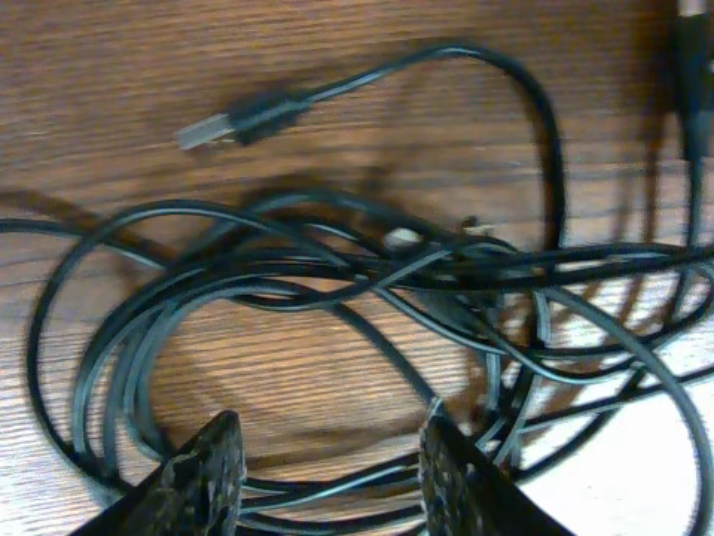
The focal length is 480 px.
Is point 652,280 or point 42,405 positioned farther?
point 652,280

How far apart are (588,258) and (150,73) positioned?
0.131 meters

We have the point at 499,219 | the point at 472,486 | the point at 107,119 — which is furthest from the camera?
the point at 499,219

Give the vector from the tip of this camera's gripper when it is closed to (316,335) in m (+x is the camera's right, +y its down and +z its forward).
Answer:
(-0.008, -0.015, 0.044)

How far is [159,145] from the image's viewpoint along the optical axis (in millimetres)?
124

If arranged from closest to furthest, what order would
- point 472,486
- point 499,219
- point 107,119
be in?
point 472,486
point 107,119
point 499,219

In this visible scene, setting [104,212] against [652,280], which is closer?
[104,212]

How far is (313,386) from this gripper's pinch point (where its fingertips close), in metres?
0.047

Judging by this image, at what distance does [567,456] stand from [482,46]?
12.7cm

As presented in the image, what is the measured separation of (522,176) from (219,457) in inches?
4.38

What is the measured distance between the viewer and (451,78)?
0.133 metres

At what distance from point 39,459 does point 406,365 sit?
10.7cm

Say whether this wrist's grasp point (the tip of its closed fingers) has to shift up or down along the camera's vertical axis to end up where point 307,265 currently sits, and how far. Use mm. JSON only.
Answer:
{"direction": "up", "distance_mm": 35}

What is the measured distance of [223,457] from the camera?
0.242 feet

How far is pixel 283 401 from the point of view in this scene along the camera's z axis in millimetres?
140

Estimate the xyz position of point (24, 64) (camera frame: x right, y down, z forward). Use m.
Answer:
(-0.082, -0.050, 0.116)

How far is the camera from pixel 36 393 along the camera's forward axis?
0.418ft

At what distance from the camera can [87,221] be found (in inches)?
4.88

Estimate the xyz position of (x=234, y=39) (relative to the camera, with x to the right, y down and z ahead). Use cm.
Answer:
(-3.2, -5.9, 12.3)

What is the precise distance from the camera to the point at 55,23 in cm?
11.6

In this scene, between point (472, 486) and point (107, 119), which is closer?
point (472, 486)

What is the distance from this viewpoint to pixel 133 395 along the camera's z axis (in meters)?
0.129

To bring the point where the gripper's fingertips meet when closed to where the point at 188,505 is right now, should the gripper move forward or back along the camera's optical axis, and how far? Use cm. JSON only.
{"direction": "back", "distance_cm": 3.4}

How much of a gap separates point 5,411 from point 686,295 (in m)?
0.204

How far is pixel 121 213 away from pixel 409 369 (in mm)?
90

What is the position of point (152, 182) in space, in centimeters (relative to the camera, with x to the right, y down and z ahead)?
(-5.4, -2.2, 12.5)

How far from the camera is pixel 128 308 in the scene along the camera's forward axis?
12.5 cm
